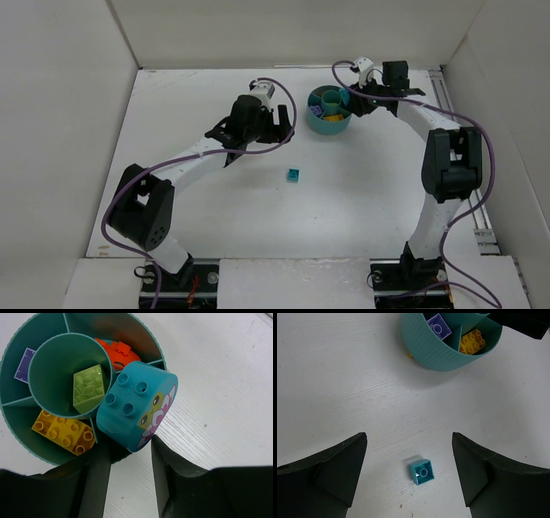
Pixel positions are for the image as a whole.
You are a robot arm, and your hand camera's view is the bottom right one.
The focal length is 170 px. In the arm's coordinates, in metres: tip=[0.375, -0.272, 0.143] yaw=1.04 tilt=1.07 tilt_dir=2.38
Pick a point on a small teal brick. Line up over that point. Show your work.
Small teal brick: at (422, 471)
Going straight down, the gripper lands at: (380, 438)
Offset right in the image ≈ 0.069 m
Offset up in the image ≈ -0.056 m
Image right, in the arm's axes = (cos(yaw), sin(yaw)) = (cos(1.04), sin(1.04)) = (0.506, 0.862)
Image up, in the arm's axes = (-sin(yaw), cos(yaw)) = (-0.862, 0.506)
Move = offset right × image right + offset up × image up = 0.069 × (0.506, 0.862) + (-0.056) × (-0.862, 0.506) = (0.083, 0.031) m
New position = tip + move = (0.375, -0.272) + (0.083, 0.031) = (0.458, -0.241) m
Distance to move = √(0.083² + 0.031²) = 0.089 m
Lined up before moving (within 0.02 m)? 0.089 ≥ 0.02, so no
